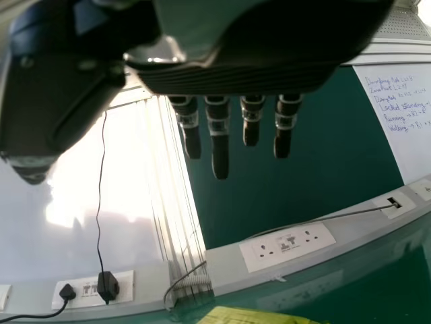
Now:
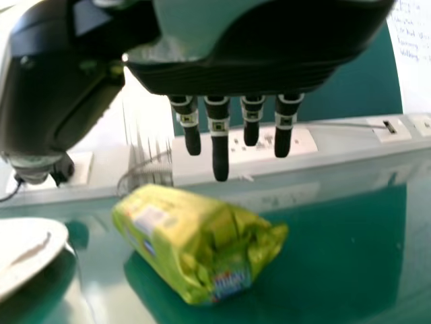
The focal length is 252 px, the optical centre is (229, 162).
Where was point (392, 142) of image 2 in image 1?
[400, 216]
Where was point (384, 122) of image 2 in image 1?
[389, 199]
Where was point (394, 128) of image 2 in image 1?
[399, 202]
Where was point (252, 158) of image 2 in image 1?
[279, 260]
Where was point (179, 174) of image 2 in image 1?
[218, 285]
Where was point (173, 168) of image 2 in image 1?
[211, 279]
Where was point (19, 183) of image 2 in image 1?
[66, 300]
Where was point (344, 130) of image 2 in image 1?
[355, 217]
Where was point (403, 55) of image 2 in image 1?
[392, 130]
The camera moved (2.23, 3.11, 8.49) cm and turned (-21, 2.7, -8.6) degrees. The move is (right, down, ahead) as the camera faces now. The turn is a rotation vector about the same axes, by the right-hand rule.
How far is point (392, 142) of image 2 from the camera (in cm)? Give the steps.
Same point in image 1: (400, 216)
Lens distortion: too large to triangulate
Depth ≈ 52.6 cm
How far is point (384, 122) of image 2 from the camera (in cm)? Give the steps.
Same point in image 1: (389, 199)
Lens distortion: too large to triangulate
Depth ≈ 57.0 cm
